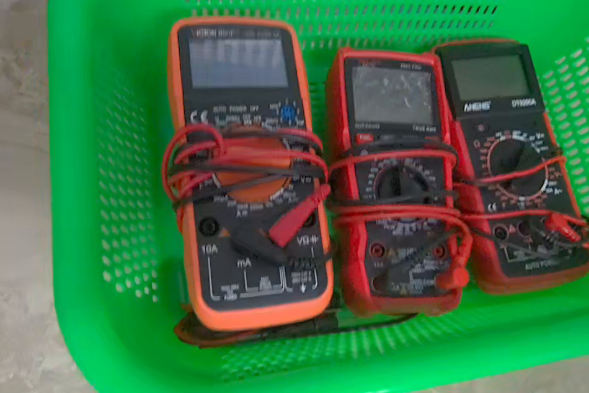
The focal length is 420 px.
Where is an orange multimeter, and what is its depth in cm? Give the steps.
Location: (242, 162)
Endpoints: (226, 18), (263, 327)
Apparent size = √((263 - 226)² + (327 - 18)²) = 311 px
True size ≈ 17.1 cm
Distance from the camera = focal length · true size / apparent size = 420 · 17.1 / 311 = 23.1 cm
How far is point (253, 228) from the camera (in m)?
0.209
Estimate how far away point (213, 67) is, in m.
0.238
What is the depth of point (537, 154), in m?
0.300
